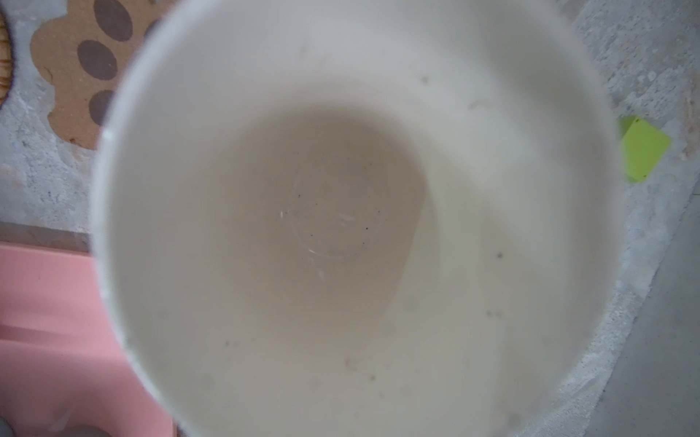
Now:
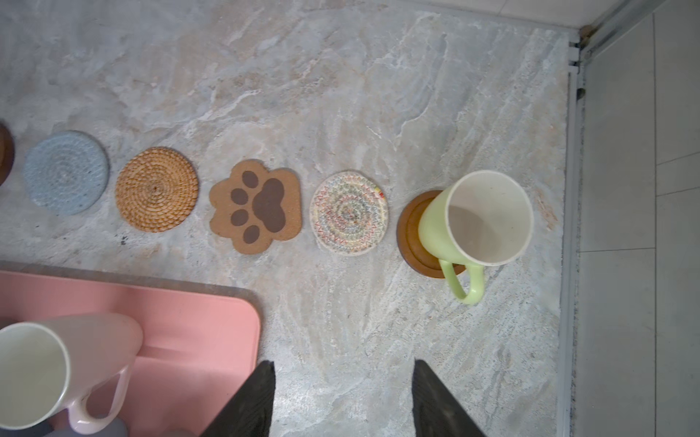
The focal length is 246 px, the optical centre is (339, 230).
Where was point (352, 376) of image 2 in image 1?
hidden
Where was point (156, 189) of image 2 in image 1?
out of view
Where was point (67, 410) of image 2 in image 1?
out of view
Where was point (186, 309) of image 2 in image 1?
[49, 273]
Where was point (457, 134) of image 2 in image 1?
out of view
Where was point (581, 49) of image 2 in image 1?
out of view
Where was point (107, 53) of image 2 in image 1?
out of view
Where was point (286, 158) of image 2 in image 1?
out of view
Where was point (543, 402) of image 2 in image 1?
[581, 398]
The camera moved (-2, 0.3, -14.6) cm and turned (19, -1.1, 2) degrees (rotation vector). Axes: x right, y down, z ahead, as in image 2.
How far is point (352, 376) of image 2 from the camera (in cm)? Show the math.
Same point in image 1: hidden, so can't triangulate
Depth ≈ 31.7 cm
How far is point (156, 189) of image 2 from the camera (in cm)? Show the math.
Same point in image 1: out of view, so can't triangulate
Depth ≈ 33.2 cm
